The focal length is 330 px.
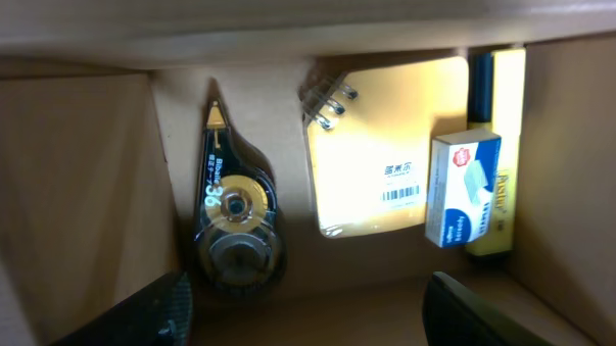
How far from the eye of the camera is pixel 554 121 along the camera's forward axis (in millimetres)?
152

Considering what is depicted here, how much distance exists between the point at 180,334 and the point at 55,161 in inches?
2.16

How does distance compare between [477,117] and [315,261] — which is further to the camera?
[315,261]

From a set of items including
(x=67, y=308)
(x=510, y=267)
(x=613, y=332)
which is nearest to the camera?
(x=67, y=308)

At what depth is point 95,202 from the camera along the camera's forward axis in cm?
9.0

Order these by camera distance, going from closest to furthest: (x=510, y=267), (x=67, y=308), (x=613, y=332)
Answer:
(x=67, y=308) < (x=613, y=332) < (x=510, y=267)

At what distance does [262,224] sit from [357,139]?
0.06m

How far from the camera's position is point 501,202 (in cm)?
17.4

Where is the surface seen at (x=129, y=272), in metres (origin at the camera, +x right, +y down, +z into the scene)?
(-0.058, 0.032, 0.106)

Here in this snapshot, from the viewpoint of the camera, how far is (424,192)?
0.16 metres

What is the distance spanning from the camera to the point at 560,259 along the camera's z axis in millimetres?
158

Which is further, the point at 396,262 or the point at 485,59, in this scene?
the point at 396,262

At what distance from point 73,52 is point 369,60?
0.11 meters

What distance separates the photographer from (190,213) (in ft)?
0.54

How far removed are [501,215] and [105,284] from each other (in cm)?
18.2

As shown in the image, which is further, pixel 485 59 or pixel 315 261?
pixel 315 261

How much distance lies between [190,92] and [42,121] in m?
0.08

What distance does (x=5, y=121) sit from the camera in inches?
2.42

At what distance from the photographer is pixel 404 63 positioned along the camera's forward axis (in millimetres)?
145

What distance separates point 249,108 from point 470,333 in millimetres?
123

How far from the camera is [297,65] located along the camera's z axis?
15.2 cm

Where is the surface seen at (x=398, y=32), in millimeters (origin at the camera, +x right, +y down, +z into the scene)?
(23, -35, 83)

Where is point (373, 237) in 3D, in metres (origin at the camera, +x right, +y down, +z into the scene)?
(0.036, 0.036, 0.186)
